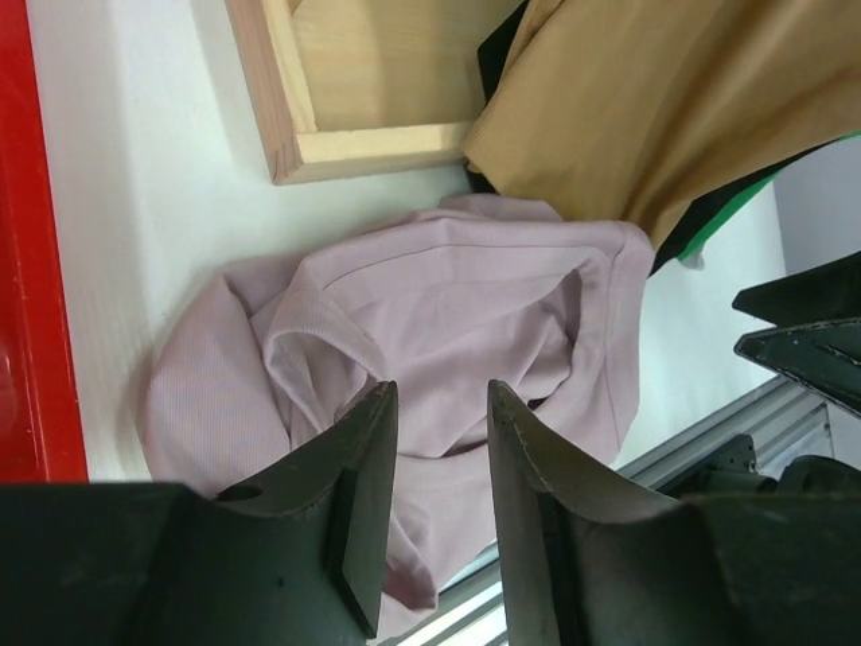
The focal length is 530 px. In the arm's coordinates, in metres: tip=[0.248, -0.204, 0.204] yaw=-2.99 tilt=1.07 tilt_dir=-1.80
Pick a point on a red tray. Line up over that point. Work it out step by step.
Red tray: at (41, 417)
Where the gripper would land: (286, 382)
Gap right in the picture ≈ -0.100 m
Gap up in the picture ≈ -0.011 m
Picture right, in the arm's axes = (cos(yaw), sin(yaw)) = (cos(-2.99), sin(-2.99)) = (-0.989, -0.151)
Picture up, in the arm's axes = (-sin(yaw), cos(yaw)) = (0.151, -0.989)
Move = gap right × picture right + gap up × picture up = -0.100 × (-0.989, -0.151) + (-0.011) × (0.151, -0.989) = (0.097, 0.026) m
Target = tip + move = (0.248, -0.204) + (0.097, 0.026) = (0.345, -0.178) m
Length of the move = √(0.097² + 0.026²) = 0.100 m
Lined up before the move (within 0.02 m)? 0.100 ≥ 0.02, so no
